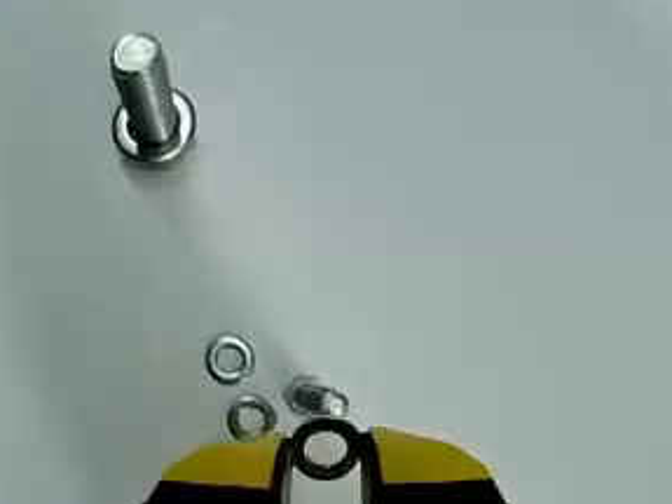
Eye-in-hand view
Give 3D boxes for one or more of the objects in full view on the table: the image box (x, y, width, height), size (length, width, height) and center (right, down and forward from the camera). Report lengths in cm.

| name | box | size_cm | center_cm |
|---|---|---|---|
| silver metal bolt | [110, 35, 84, 129] | [3.4, 2.7, 6.7] | [-7.4, -5.3, 17.5] |

